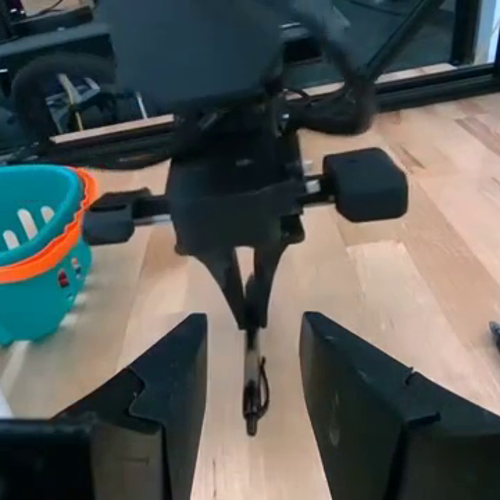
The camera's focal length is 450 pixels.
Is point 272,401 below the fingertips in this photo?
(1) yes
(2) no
1
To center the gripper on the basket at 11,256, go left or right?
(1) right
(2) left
2
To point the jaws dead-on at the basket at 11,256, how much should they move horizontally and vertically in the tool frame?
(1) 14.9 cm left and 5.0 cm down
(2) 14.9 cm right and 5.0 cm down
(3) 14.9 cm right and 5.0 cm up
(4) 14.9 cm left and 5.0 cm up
1
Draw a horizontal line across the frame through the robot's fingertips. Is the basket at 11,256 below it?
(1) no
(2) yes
1
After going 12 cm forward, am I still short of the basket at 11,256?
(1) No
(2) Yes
2
